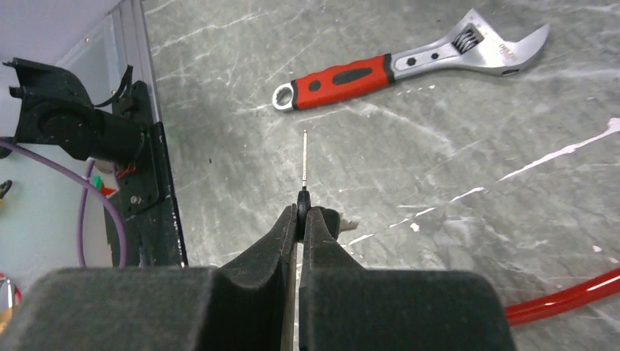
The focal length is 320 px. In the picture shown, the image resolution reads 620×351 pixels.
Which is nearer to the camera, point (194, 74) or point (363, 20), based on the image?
point (363, 20)

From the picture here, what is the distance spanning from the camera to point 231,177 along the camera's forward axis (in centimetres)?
37.0

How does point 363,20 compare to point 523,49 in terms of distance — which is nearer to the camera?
point 523,49

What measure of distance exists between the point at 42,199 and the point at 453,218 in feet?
2.10

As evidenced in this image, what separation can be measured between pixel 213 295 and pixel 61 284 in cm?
1.6

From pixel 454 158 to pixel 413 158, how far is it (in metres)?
0.03

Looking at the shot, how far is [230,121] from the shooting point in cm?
38.9

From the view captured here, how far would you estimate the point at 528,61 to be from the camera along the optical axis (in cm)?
24.9

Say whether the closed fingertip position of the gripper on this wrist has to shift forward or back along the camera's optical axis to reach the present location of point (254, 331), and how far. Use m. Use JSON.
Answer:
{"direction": "back", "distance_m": 0.093}

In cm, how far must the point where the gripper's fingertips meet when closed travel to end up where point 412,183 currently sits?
16.0

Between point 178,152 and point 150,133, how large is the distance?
0.06 meters

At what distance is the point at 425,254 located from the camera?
0.864 ft

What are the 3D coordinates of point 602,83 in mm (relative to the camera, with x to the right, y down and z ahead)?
(215, -68, 235)

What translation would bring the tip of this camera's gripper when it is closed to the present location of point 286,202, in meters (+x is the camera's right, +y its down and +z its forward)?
(-0.024, 0.011, 0.182)

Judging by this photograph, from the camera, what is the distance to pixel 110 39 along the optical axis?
549 mm

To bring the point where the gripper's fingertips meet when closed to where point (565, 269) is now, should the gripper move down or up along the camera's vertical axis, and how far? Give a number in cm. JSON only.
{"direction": "down", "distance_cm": 4.9}

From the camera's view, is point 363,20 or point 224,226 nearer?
point 363,20

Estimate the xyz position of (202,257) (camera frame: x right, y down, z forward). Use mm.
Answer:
(-131, 96, 365)

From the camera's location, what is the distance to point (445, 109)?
0.922 ft

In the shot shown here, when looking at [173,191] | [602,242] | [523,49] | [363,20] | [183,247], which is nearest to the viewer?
[602,242]

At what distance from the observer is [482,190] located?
0.836 ft

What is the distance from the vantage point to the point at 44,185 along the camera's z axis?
1.769 feet

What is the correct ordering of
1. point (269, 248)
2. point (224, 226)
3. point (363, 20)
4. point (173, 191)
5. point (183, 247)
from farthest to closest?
point (173, 191)
point (183, 247)
point (224, 226)
point (363, 20)
point (269, 248)

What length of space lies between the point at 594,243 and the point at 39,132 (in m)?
0.50

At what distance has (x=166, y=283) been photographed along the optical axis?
33 mm

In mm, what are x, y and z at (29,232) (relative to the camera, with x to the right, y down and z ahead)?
(-483, 99, 530)

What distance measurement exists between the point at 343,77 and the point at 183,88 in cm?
24.9
